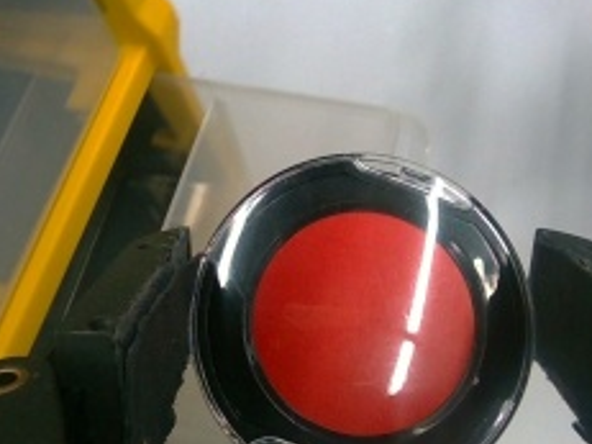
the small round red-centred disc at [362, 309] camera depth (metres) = 0.087
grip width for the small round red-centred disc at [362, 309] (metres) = 0.035
